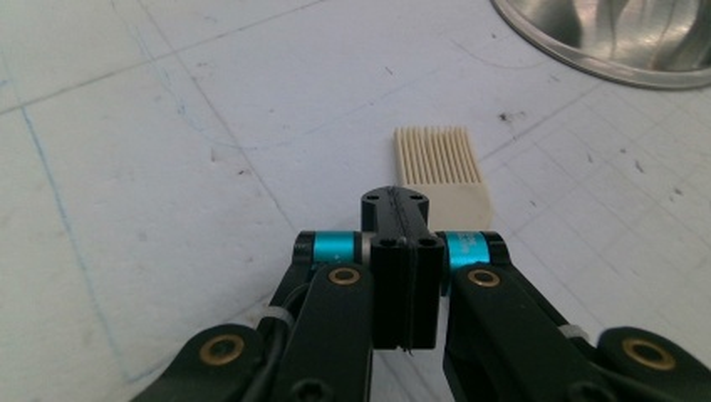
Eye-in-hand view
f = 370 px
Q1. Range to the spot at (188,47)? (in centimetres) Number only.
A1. 17.5

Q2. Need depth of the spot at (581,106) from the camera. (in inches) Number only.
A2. 6.7

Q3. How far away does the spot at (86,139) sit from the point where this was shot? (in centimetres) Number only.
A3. 14.5

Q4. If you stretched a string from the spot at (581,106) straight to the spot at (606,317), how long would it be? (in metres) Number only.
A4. 0.099

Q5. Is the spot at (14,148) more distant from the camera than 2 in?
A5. yes

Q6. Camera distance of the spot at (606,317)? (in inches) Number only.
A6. 4.7

